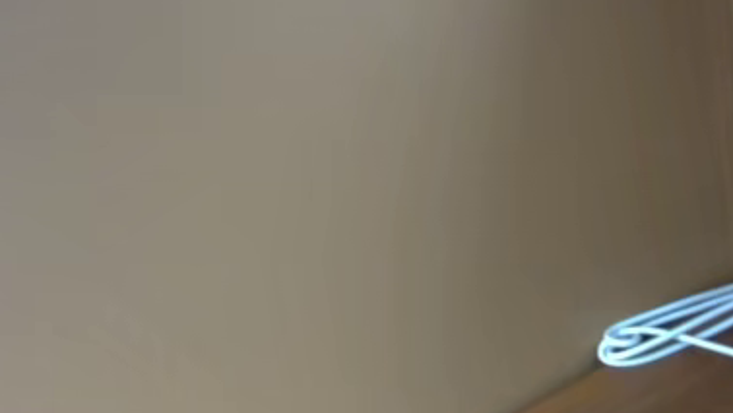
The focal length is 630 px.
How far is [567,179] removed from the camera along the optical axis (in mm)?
602

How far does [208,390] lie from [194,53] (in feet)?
0.94

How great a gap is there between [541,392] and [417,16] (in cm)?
42.5

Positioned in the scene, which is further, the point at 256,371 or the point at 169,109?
the point at 256,371

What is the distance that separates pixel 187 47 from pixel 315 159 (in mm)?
130

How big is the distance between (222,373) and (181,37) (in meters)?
0.28

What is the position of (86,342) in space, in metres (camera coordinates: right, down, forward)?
(-0.225, 0.109, 0.490)

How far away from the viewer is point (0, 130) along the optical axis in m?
0.42

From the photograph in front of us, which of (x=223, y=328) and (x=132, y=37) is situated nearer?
(x=132, y=37)

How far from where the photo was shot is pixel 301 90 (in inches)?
19.15

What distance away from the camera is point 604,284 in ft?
2.18

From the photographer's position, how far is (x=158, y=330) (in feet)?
1.67

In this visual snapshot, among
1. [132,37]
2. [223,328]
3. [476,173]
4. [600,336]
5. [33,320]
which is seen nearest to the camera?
[132,37]

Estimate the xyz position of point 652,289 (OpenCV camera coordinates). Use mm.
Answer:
(309, 91, 689)

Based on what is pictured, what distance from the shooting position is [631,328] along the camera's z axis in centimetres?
68.9

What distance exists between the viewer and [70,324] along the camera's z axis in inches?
18.95

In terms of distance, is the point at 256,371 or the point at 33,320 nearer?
the point at 33,320

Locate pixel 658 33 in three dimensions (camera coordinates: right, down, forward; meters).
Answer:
(0.262, -0.154, 0.583)

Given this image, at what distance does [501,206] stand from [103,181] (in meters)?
0.34

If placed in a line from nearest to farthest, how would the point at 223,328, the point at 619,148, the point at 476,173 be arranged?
1. the point at 223,328
2. the point at 476,173
3. the point at 619,148

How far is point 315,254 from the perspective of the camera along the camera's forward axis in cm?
53.7

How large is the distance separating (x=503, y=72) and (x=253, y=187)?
0.23m

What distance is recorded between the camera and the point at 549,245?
0.62 metres
